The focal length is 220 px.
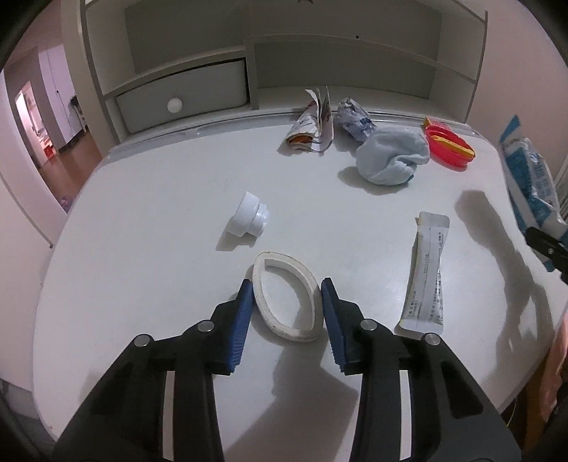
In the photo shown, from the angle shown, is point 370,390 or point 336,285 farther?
point 336,285

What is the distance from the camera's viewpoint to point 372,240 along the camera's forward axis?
0.495 feet

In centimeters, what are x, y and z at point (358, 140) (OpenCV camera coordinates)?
(8.2, -10.1, 22.0)

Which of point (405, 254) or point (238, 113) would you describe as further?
point (238, 113)

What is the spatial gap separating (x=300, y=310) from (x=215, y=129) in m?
0.260

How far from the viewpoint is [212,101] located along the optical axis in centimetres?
29.0

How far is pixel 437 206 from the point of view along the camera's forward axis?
172 mm

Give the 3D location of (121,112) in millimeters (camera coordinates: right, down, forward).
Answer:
(-281, -204, 257)

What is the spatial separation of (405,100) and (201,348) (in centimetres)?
56.7

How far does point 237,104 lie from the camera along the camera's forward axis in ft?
1.002

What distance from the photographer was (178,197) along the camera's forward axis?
0.185 metres

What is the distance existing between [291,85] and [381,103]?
194mm

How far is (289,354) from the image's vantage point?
0.106 meters

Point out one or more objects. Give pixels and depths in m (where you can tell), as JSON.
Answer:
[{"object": "red lid", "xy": [449, 148], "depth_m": 0.225}, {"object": "white table", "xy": [160, 213], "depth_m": 0.173}, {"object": "crumpled wrapper", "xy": [314, 124], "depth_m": 0.218}, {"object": "crumpled paper ball", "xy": [353, 117], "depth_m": 0.216}, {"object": "white cap", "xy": [249, 214], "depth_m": 0.140}, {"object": "white squashed tape ring", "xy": [286, 300]}]

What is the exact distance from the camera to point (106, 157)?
0.859 feet

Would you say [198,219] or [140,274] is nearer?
[140,274]

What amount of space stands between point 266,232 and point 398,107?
387 millimetres

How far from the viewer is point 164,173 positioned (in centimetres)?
21.1
